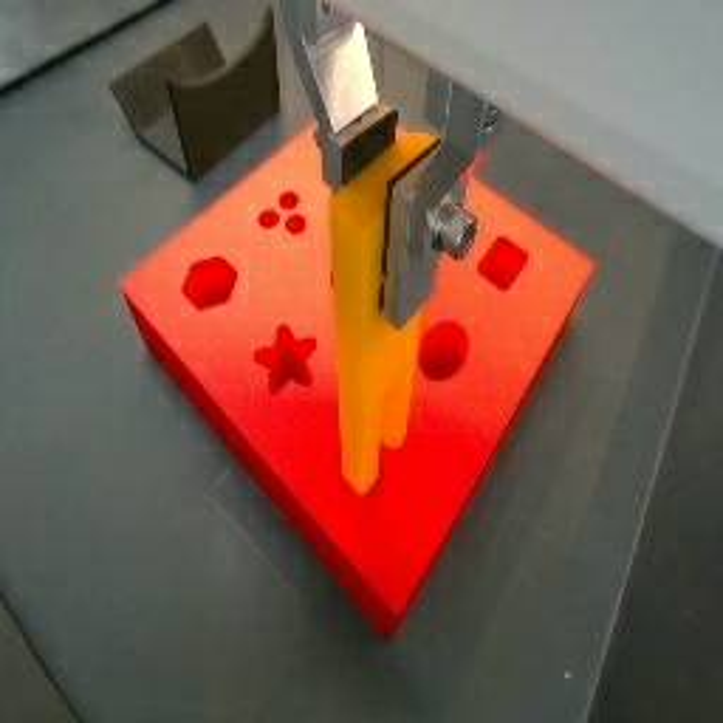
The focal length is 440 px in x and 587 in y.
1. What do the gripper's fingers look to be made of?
Mostly metal
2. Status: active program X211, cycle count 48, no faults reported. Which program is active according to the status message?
The active program is X211.
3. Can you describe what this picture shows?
A metal gripper holds a yellow-orange piece upright over a red block with variously shaped holes, on a grey surface with a dark curved holder nearby.
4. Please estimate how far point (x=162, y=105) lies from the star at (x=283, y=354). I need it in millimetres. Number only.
286
